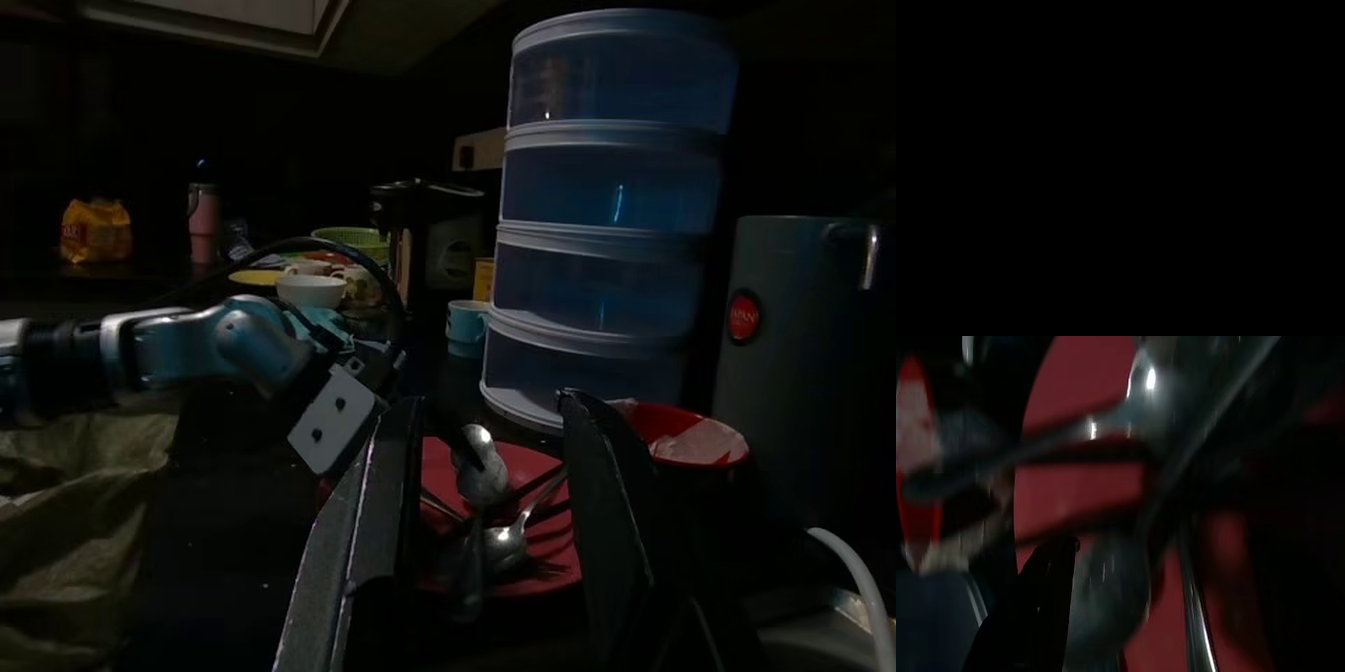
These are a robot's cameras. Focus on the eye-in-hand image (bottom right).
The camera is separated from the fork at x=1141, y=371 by 0.114 m.
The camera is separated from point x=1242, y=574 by 0.104 m.
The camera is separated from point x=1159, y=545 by 0.122 m.
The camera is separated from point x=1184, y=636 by 0.124 m.
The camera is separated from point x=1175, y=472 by 0.108 m.
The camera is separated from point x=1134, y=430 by 0.124 m.
